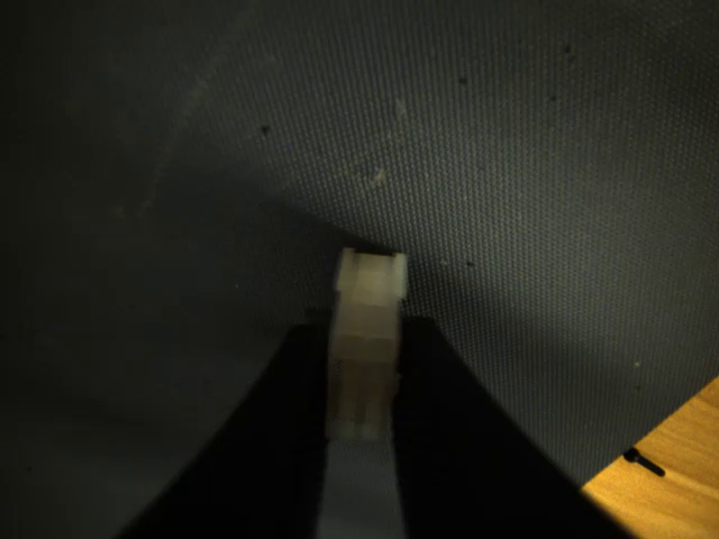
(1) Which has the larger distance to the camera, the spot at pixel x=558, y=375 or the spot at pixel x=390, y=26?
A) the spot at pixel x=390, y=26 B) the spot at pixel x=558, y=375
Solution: B)
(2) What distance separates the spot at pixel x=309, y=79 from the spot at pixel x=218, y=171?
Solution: 2.4 centimetres
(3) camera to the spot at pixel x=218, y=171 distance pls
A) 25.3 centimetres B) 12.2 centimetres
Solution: B)
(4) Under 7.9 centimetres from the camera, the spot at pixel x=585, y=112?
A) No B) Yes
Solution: A)
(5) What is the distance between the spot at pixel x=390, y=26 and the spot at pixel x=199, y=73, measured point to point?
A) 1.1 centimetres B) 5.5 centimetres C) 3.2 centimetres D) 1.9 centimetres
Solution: C)
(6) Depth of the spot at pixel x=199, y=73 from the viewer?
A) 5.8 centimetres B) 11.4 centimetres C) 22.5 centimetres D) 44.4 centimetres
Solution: B)
